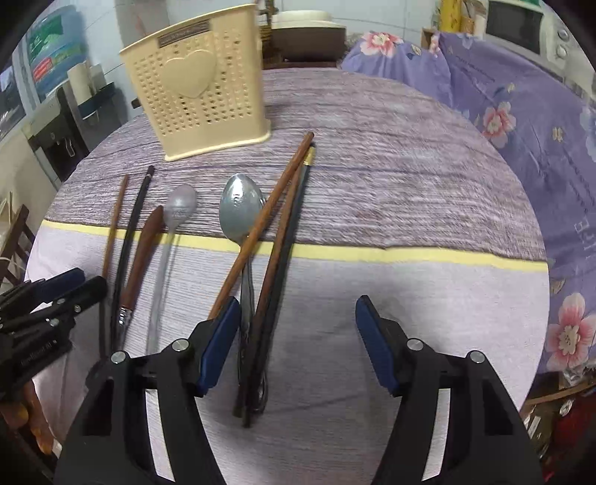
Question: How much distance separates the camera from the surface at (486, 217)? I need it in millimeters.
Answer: About 153 mm from the camera.

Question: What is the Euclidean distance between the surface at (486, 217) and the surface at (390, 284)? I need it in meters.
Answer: It's about 0.123 m.

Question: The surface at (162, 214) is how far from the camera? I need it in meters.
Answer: Roughly 0.174 m.

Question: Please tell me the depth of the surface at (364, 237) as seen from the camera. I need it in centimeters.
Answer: Roughly 15.4 cm from the viewpoint.

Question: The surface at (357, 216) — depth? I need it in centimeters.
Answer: 16.6 cm, roughly.

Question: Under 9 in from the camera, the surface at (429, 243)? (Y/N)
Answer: Y

